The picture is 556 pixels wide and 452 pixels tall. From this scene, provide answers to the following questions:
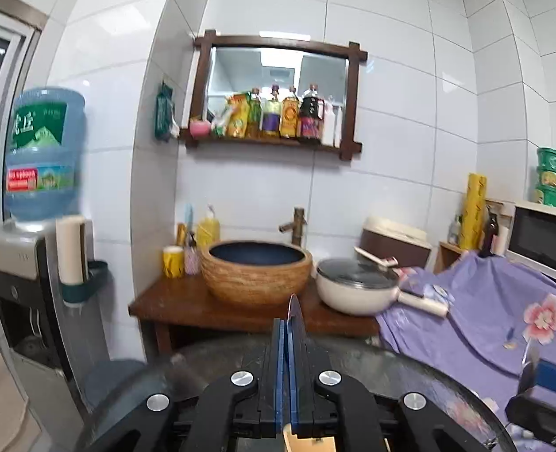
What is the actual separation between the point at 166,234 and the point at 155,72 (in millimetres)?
642

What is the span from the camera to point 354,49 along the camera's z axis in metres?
1.017

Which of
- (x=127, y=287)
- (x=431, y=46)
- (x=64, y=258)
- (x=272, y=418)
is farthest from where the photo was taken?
(x=431, y=46)

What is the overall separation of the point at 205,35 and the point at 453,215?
1.483 metres

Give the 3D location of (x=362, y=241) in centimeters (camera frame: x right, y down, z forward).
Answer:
(34.5, 5.9, 107.5)

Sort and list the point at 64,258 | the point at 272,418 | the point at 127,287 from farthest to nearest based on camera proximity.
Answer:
the point at 127,287
the point at 64,258
the point at 272,418

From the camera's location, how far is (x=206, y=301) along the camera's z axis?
0.831 m

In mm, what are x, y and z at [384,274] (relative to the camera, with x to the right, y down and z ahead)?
(355, 157, 842)

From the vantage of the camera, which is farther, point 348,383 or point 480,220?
point 480,220

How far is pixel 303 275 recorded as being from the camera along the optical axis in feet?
2.758

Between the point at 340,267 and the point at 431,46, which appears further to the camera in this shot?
the point at 431,46

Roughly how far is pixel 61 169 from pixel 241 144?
0.726 metres

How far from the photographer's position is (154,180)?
0.909 meters

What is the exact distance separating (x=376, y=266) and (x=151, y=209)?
0.830m

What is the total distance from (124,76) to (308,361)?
950mm

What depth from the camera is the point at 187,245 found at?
42.08 inches

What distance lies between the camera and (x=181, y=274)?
3.366 ft

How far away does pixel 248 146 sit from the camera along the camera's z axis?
1.122 m

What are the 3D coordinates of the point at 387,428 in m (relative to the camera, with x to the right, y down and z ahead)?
(0.030, 0.055, 0.055)

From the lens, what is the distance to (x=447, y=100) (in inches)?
42.75

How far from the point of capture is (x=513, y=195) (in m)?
0.868

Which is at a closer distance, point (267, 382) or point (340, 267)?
point (267, 382)

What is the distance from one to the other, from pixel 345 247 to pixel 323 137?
491 mm
